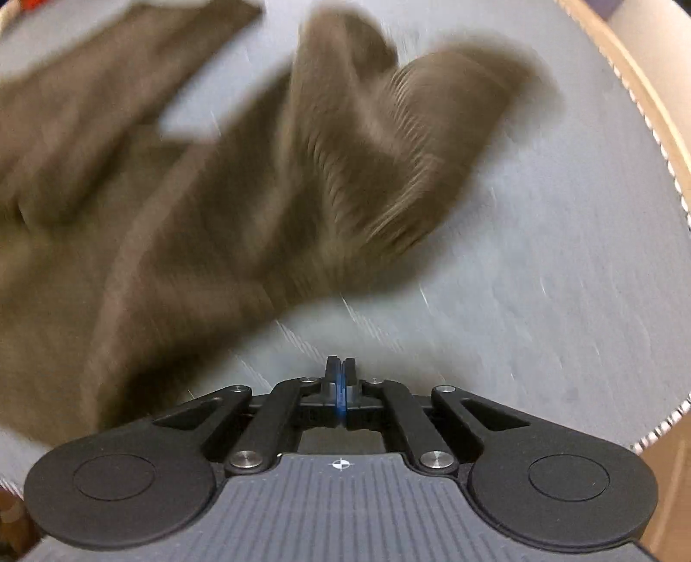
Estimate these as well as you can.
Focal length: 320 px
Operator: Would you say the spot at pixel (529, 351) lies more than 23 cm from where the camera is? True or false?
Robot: false
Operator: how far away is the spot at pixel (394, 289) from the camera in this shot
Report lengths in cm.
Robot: It's roughly 17.8 cm from the lens.
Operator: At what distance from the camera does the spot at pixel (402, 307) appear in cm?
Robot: Approximately 17.5 cm.
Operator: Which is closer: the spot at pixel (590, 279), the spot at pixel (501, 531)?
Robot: Closer: the spot at pixel (501, 531)
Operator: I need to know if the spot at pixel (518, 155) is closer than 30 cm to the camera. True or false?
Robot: true
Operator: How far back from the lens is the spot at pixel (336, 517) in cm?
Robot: Close to 4.3 cm.
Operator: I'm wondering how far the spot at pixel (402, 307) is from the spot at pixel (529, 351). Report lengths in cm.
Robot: Just about 8.7 cm.
